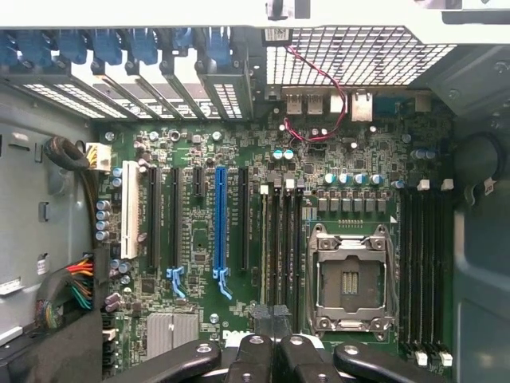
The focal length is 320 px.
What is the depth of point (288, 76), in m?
0.234
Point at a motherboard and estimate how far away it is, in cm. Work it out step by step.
Position in the image: (231, 221)
Edge pixels: (96, 236), (450, 236)
Size in the image = 450 − 96 = 354 px
Physical size ≈ 31.7 cm
Distance from the camera = focal length × physical size / size in the image = 320 × 31.7 / 354 = 28.7 cm
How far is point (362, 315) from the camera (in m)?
0.275
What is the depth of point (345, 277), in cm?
27.9
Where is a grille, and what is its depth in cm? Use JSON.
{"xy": [365, 56], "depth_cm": 19.6}
